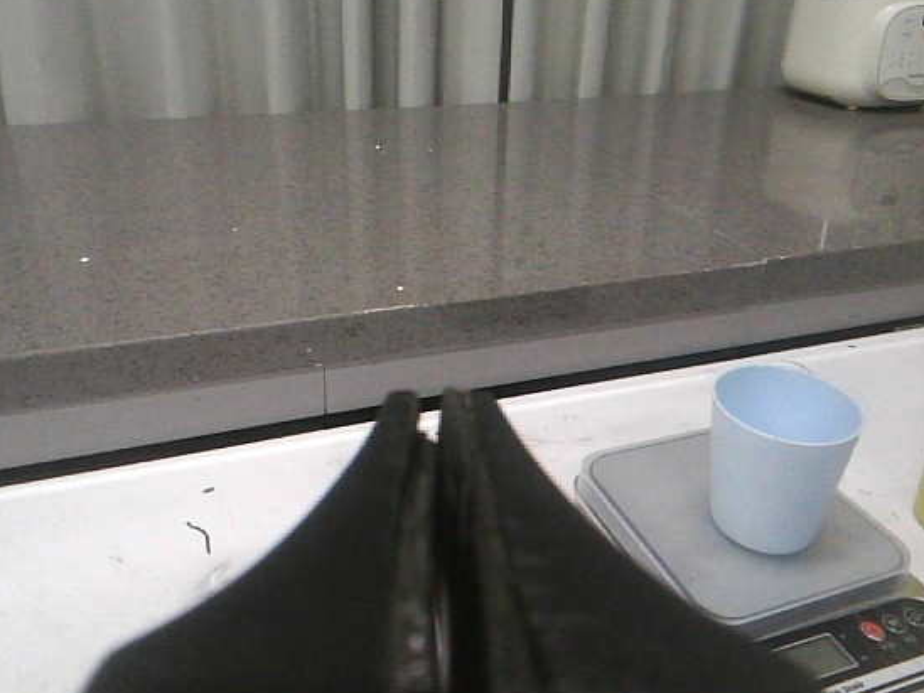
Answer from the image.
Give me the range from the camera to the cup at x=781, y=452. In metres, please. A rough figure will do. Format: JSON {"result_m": 0.42}
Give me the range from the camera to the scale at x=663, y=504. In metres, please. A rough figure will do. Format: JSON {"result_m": 0.49}
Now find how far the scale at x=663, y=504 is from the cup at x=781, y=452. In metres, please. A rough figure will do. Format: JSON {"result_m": 0.10}
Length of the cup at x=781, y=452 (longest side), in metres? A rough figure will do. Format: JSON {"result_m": 0.10}
